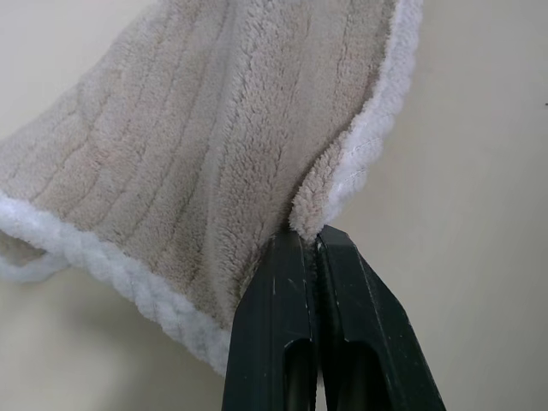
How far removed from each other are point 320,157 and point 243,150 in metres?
0.020

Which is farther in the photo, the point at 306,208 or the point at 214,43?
the point at 214,43

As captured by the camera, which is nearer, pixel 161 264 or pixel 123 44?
pixel 161 264

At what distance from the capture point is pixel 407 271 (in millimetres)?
97

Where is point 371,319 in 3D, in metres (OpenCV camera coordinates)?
(0.017, 0.020, 0.060)

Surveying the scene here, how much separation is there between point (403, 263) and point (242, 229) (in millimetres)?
48

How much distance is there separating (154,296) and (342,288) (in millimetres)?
53

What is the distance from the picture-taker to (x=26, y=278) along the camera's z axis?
11.3 centimetres

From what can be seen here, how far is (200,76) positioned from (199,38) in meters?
0.019

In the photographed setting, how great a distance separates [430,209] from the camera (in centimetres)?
10.0

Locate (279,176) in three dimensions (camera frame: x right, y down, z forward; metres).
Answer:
(0.001, -0.008, 0.086)

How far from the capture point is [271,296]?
64mm

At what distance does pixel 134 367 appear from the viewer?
0.314ft

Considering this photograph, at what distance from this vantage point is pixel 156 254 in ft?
0.312

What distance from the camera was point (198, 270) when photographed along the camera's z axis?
0.292 feet

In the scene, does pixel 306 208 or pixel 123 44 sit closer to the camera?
pixel 306 208

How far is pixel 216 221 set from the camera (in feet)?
0.279

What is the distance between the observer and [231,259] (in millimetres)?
82

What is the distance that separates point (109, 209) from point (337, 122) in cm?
7.3

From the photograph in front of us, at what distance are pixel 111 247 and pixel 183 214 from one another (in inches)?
0.94

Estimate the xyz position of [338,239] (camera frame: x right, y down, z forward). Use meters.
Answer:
(0.015, 0.007, 0.078)
